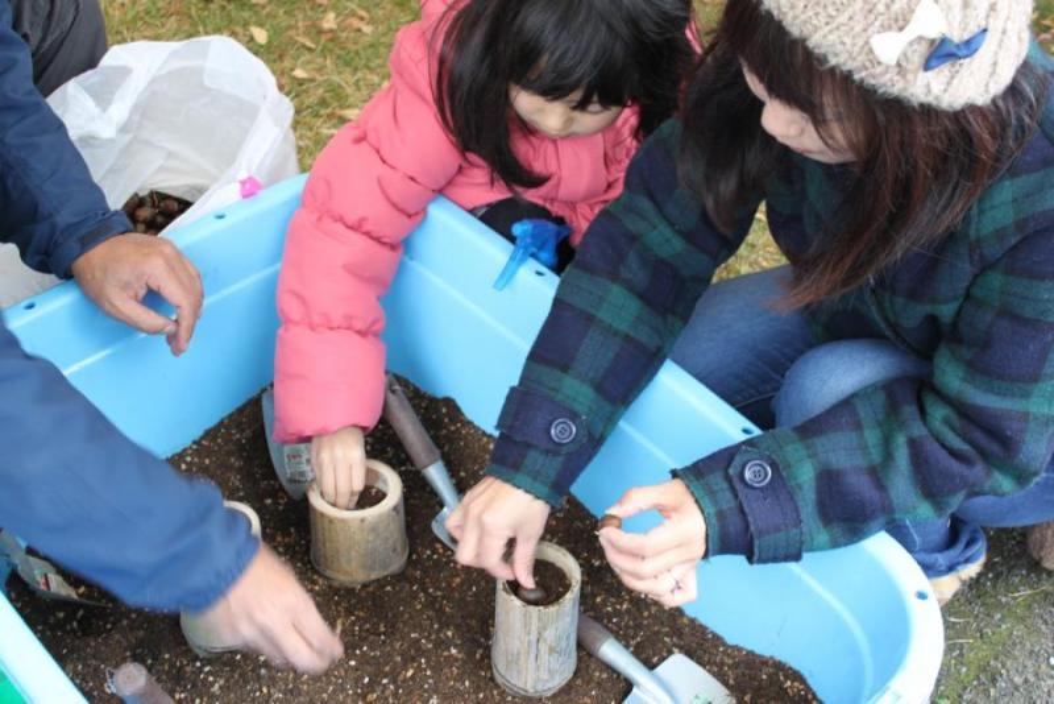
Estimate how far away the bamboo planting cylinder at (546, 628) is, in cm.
105.2
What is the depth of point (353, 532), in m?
1.145
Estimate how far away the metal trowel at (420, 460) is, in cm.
124.2
